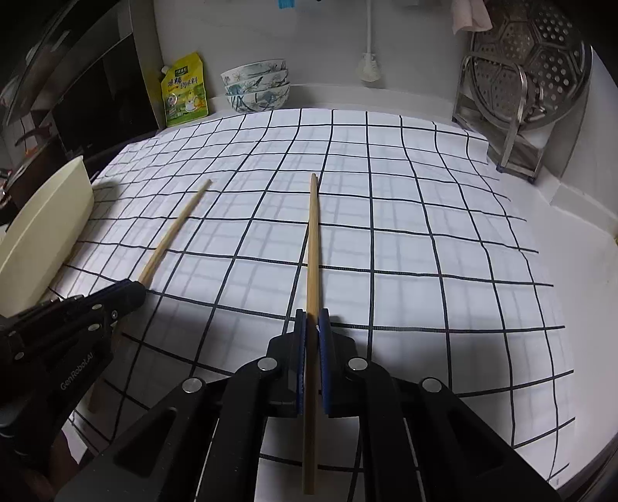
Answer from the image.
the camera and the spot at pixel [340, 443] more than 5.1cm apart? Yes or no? yes
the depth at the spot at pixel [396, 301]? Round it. approx. 13cm
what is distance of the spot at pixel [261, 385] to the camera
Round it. approx. 7cm
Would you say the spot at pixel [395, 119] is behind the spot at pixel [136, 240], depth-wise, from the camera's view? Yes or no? yes
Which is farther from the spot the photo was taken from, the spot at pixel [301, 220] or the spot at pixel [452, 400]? the spot at pixel [301, 220]
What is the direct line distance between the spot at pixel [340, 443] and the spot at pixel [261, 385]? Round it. approx. 6cm
